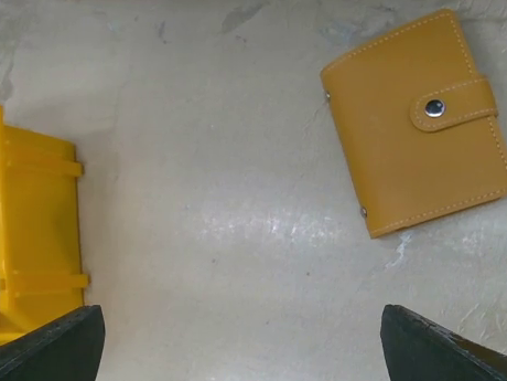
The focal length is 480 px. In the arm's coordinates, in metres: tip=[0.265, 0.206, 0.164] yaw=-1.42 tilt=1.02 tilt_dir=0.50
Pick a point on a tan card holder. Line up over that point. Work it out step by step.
Tan card holder: at (413, 105)
Going straight down, the gripper lands at: (367, 308)
Error right in the picture ≈ 0.035 m
Error up in the picture ≈ 0.107 m
Picture right, in the arm's axes = (cos(yaw), sin(yaw)) = (cos(-1.42), sin(-1.42)) = (0.150, -0.989)
Picture up, in the arm's axes = (-sin(yaw), cos(yaw)) = (0.989, 0.150)
Move = error right * picture right + error up * picture up = 0.035 * (0.150, -0.989) + 0.107 * (0.989, 0.150) = (0.111, -0.019) m
New position = tip + move = (0.265, 0.206) + (0.111, -0.019) = (0.376, 0.187) m
Length of the move = sqrt(0.111^2 + (-0.019)^2) = 0.113 m
Already lined up (within 0.02 m)? 0.113 >= 0.02, so no
